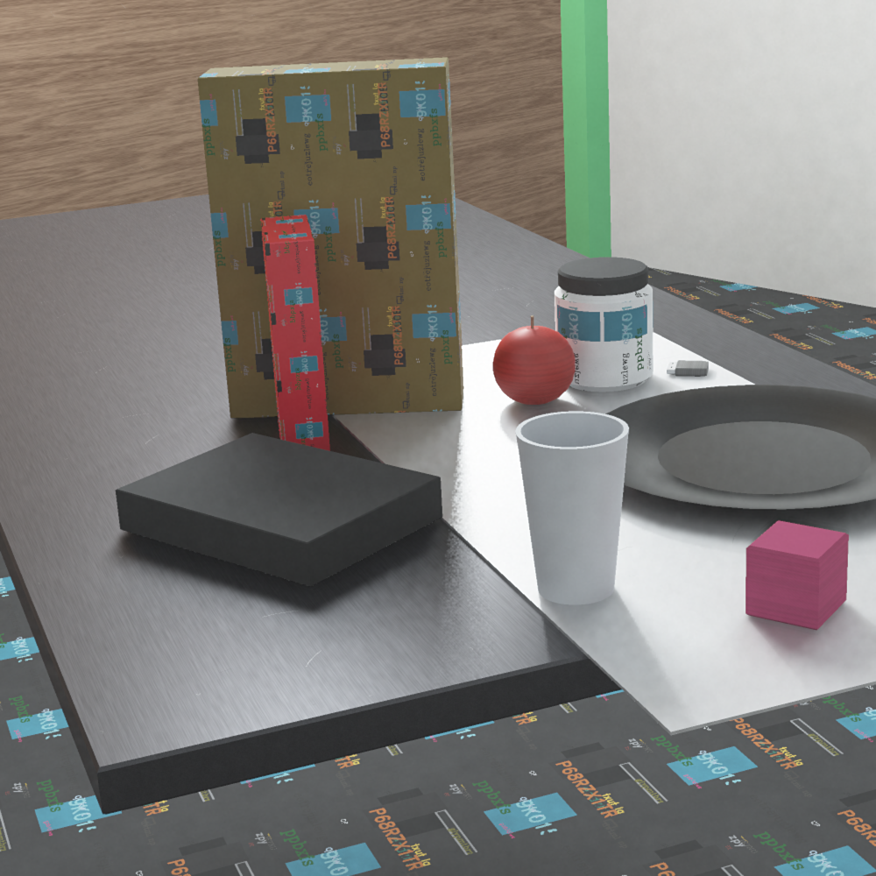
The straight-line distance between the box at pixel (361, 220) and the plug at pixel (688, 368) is 1.0 ft.
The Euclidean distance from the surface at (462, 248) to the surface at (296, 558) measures 3.0 ft.
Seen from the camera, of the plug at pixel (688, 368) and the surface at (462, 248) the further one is the surface at (462, 248).
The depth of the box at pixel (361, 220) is 4.3 ft.
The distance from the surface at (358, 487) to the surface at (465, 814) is 4.4 ft.
